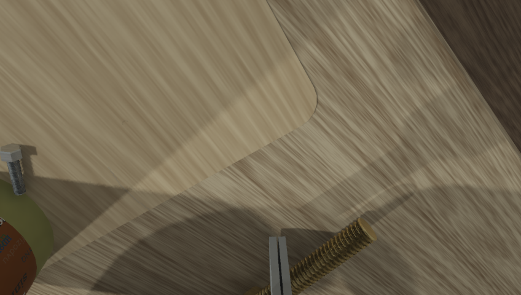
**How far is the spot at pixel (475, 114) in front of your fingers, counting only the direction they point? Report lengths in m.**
About 0.007 m

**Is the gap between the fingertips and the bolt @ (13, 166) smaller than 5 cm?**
No

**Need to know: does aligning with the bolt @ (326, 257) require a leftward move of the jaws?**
No

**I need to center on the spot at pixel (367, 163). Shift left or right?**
Right

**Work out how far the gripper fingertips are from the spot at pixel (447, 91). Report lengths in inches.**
About 3.8 in

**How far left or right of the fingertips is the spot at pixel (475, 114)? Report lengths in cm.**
Right by 7.7 cm

